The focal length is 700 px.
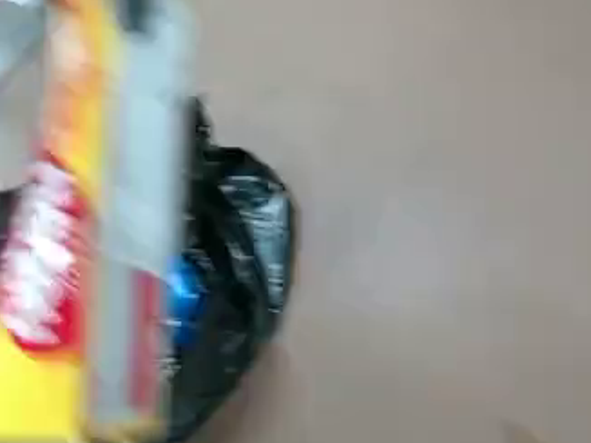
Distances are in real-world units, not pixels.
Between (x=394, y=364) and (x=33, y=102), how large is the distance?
22.89 inches

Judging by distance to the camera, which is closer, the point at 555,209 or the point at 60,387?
the point at 60,387

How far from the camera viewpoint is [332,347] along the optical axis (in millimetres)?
618

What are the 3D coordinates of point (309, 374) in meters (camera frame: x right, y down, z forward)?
(0.013, 0.134, 0.616)

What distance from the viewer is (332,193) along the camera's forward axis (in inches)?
26.98

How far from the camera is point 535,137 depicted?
2.063 feet

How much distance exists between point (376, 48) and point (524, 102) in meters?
0.177

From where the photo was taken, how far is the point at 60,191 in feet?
0.866

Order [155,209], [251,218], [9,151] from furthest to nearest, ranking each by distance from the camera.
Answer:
[9,151]
[251,218]
[155,209]

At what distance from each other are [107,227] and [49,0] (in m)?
0.119

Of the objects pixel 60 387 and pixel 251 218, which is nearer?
pixel 60 387

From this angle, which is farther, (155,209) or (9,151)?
(9,151)

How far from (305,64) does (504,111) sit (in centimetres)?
23.1

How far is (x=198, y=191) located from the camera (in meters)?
0.667

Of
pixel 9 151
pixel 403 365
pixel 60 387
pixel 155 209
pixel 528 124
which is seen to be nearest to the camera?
pixel 60 387

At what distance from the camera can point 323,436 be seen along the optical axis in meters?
0.587

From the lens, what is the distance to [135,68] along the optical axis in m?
0.290

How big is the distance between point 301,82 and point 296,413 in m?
0.350

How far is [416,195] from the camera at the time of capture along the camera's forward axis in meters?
0.650

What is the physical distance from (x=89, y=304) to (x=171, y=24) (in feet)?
0.408

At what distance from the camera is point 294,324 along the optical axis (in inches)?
25.28

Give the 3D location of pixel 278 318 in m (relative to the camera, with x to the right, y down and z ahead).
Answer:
(-0.014, 0.089, 0.648)

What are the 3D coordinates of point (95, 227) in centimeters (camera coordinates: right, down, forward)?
(-7.1, 0.2, 26.1)
